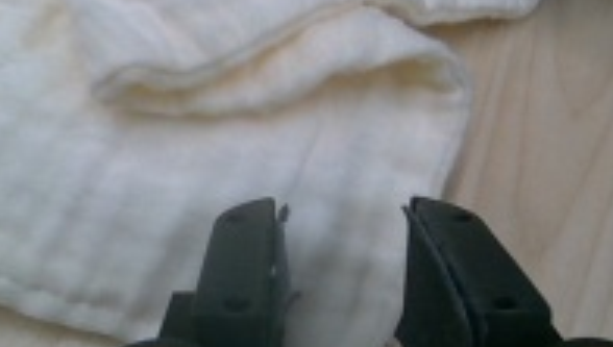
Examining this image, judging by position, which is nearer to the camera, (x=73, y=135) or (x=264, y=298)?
(x=264, y=298)

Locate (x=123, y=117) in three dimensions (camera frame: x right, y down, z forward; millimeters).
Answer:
(-30, -9, 112)

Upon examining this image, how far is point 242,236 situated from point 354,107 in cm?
4.5

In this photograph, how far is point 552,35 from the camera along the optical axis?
165 mm

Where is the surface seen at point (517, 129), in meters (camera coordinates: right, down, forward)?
(0.045, -0.009, 0.147)

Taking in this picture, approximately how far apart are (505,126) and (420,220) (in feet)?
0.203

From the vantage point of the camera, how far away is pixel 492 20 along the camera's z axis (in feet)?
0.539

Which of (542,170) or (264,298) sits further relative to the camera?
(542,170)

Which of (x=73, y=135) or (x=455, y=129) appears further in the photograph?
(x=455, y=129)

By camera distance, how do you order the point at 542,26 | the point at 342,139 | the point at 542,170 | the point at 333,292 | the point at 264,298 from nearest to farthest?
the point at 264,298 < the point at 333,292 < the point at 342,139 < the point at 542,170 < the point at 542,26

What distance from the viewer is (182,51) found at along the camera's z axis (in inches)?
4.31

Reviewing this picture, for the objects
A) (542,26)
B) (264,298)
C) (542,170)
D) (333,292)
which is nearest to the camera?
(264,298)

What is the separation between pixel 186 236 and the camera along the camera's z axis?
10.0 cm

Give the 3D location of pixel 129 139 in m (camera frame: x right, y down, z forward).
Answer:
(-0.029, -0.005, 0.109)

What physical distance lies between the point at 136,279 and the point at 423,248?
42 mm

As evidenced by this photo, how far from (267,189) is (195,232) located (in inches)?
0.57

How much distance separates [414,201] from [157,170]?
0.040m

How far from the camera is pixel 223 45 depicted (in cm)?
11.3

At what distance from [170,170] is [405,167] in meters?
0.040

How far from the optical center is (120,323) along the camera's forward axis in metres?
0.107

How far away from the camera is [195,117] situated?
11.5 centimetres

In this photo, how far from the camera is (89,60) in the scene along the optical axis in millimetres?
109

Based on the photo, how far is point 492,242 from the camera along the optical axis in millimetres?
86
